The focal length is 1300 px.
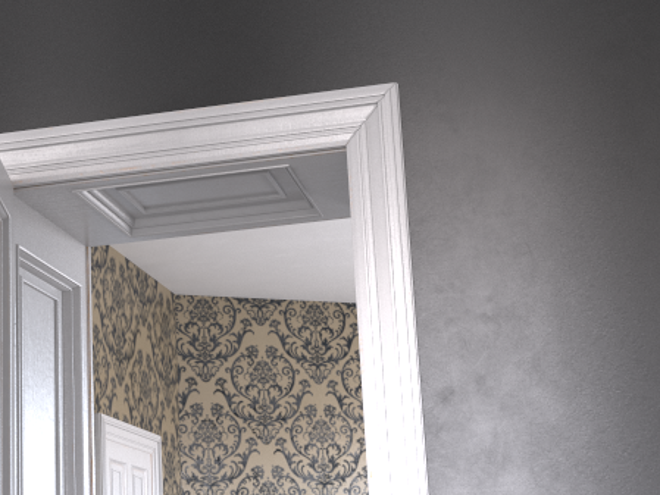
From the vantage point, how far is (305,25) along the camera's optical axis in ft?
12.9

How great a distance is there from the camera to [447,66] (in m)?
3.81

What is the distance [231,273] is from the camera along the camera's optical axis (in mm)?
11122

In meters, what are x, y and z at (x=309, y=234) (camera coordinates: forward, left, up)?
(10.11, 0.16, 0.10)

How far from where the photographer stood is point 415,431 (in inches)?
139

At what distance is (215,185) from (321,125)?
0.54 meters

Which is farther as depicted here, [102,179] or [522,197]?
[102,179]

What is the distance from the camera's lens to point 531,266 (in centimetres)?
361

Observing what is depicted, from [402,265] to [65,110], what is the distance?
1.17 m

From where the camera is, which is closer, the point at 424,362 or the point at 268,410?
the point at 424,362

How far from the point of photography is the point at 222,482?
1138cm

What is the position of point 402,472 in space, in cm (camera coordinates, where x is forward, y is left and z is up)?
(352, -20, -61)

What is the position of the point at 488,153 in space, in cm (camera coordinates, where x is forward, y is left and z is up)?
(372, -45, 27)

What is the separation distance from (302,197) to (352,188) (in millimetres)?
630

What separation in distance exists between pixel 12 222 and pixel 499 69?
59.2 inches

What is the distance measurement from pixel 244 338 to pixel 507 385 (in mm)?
8422

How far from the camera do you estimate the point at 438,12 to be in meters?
3.86

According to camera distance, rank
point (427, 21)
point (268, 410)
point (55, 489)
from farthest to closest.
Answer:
point (268, 410)
point (55, 489)
point (427, 21)

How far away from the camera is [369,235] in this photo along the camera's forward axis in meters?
3.71

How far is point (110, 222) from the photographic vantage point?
14.3ft

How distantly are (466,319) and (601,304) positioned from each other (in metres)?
0.37

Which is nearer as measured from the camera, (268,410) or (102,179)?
(102,179)

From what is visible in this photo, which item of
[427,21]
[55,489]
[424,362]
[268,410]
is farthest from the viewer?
[268,410]
